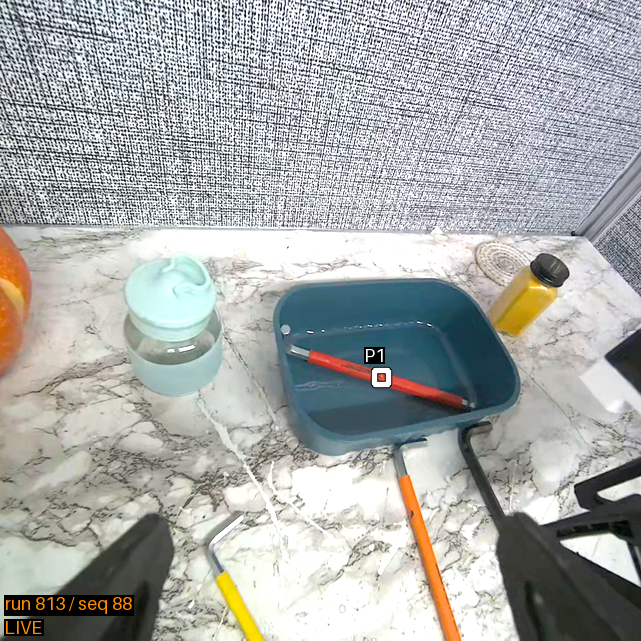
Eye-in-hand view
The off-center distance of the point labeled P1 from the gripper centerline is 57 millimetres to the right.
